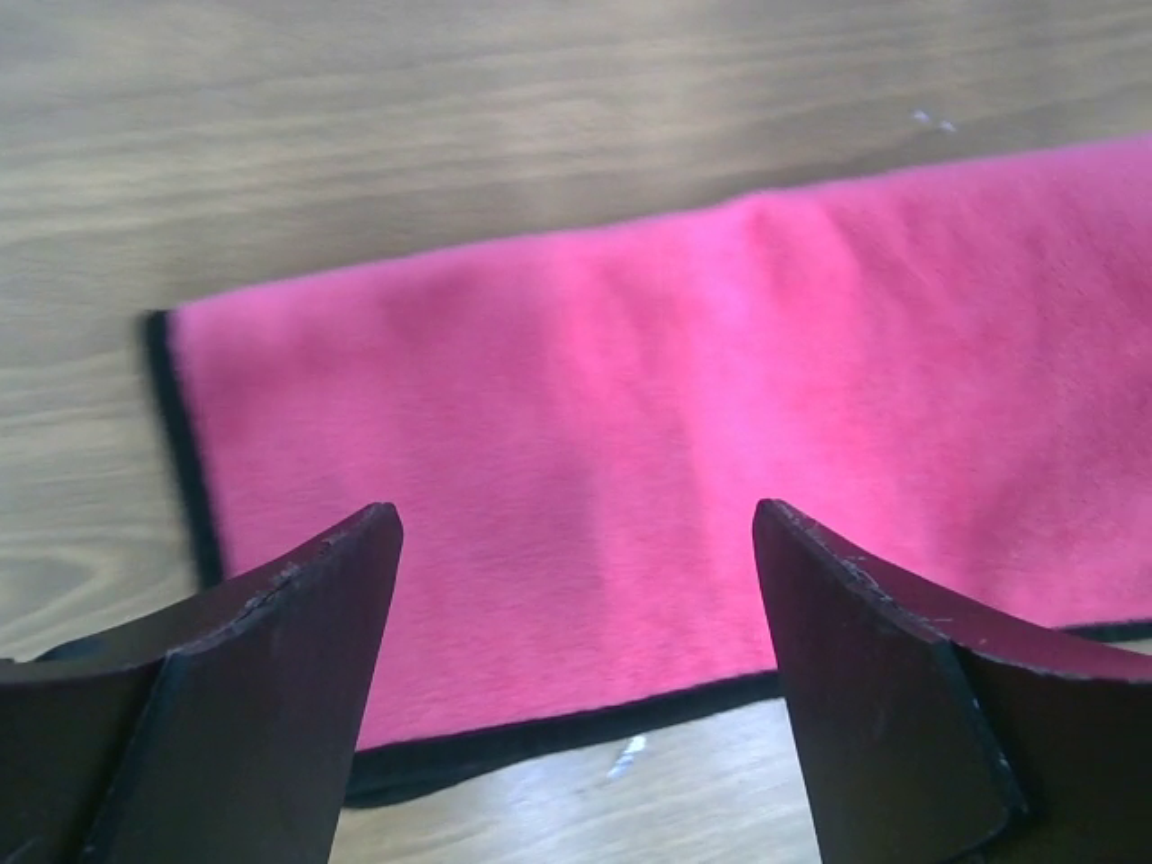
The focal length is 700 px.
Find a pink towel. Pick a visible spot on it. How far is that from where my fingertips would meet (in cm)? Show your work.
Where the fingertips would meet: pixel (572, 510), depth ≈ 14.9 cm
Pink towel: pixel (906, 355), depth ≈ 22.5 cm
Forward = object depth − fingertip depth = 22.5 − 14.9 = 7.6 cm
Right of the fingertips ≈ 10.7 cm
Down from the fingertips ≈ -4.0 cm
Straight-line distance = √(forward² + right² + down²) = √(7.6² + 10.7² + (-4.0)²) = 13.7 cm
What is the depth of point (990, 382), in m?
0.230
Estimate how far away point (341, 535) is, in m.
0.120
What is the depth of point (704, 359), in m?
0.210
